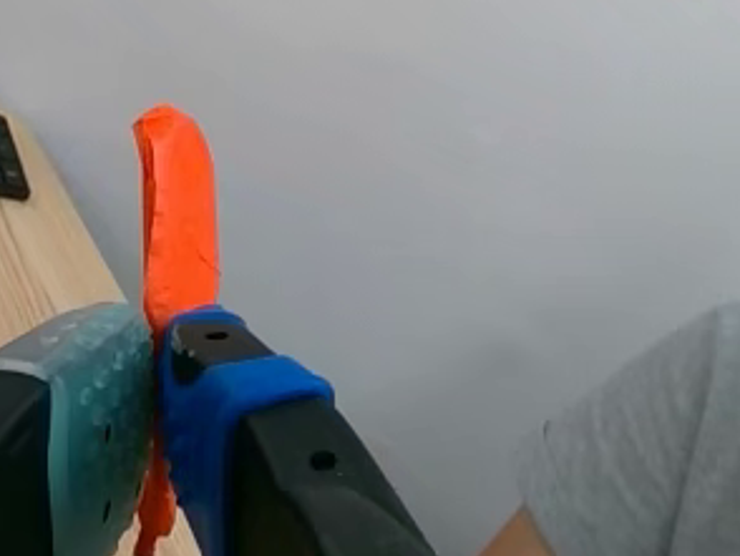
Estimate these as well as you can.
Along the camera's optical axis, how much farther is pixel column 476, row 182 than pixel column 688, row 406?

around 24.0cm

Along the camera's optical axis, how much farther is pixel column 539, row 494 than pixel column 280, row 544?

around 63.0cm

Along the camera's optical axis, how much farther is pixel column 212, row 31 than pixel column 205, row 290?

around 75.9cm

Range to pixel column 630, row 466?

around 68.9cm

